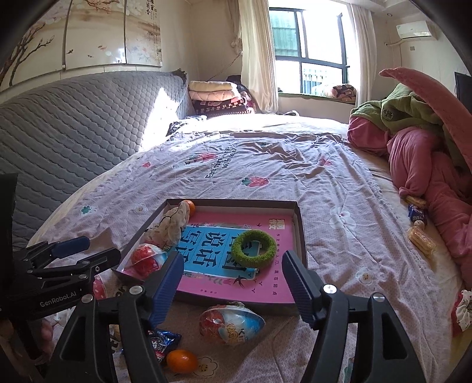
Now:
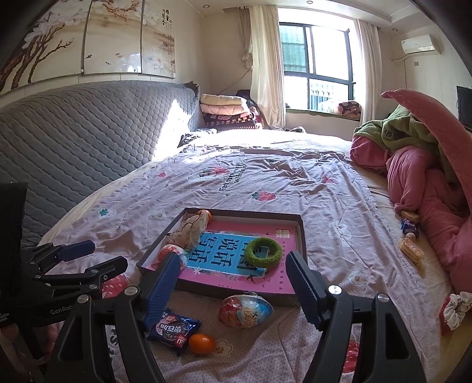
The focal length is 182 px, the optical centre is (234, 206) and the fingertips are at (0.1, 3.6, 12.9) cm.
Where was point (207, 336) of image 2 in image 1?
[188, 353]
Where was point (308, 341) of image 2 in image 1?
[309, 358]
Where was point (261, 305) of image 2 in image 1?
[249, 319]
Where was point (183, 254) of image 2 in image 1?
[159, 254]
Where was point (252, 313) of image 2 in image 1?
[237, 330]
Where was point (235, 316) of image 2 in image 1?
[217, 334]
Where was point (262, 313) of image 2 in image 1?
[250, 329]
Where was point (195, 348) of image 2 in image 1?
[174, 368]
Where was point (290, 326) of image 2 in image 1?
[286, 341]
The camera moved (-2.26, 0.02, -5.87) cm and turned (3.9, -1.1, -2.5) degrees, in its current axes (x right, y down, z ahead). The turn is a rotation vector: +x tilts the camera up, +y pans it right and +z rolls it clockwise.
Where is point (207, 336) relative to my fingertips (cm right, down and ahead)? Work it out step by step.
In image 1: (188, 353)
Lens distortion: too large to triangulate
Estimated depth ≈ 19.9 cm
Right of the camera ≈ -3.6 cm
Down from the camera ≈ 17.9 cm
Offset = (right, down, depth) − fingertips = (-3.6, 17.9, 19.9) − (0.1, 3.6, 12.9) = (-3.7, 14.3, 7.0) cm
Between the fingers? no
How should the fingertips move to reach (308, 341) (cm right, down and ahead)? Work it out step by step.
In image 1: (309, 358)
Lens distortion: too large to triangulate
Estimated depth ≈ 18.5 cm
Right of the camera ≈ 10.4 cm
Down from the camera ≈ 18.8 cm
Offset = (right, down, depth) − fingertips = (10.4, 18.8, 18.5) − (0.1, 3.6, 12.9) = (10.3, 15.2, 5.6) cm
Between the fingers? no
